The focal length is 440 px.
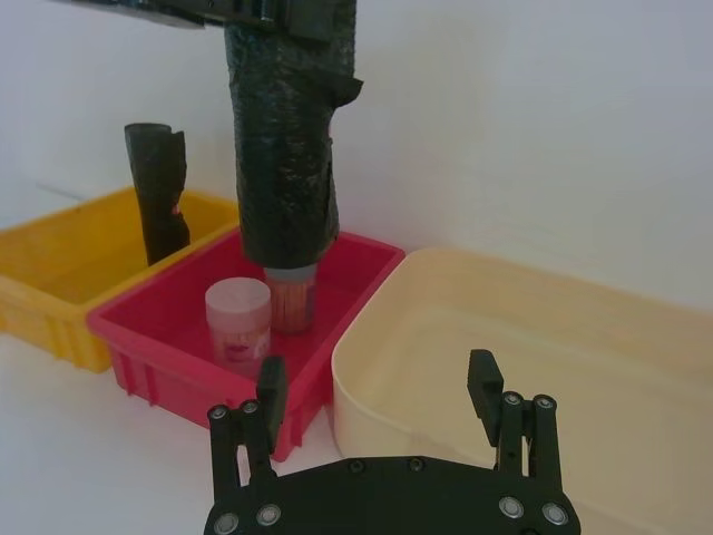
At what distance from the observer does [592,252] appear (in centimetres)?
41.1

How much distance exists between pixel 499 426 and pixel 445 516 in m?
0.050

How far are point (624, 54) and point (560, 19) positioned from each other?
56 mm

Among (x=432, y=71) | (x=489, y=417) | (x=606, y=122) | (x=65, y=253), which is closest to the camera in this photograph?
(x=489, y=417)

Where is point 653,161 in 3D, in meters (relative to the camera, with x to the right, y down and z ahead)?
(0.246, -0.088, 0.361)

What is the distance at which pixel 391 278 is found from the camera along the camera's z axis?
0.394 metres

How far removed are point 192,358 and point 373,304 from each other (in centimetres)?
14.7

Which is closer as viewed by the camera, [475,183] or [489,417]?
[489,417]

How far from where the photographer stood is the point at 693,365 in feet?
1.327

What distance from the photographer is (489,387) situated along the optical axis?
0.154 metres

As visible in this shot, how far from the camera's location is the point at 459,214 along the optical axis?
445 mm

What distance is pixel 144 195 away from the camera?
44.9cm

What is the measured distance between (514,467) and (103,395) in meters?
0.337

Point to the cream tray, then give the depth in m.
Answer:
(535,279), 0.433 m

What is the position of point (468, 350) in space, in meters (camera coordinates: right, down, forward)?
(0.110, 0.083, 0.435)

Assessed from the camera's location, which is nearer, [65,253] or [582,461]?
[582,461]

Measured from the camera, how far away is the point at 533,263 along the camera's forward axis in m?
0.436

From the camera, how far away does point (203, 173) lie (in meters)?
0.549
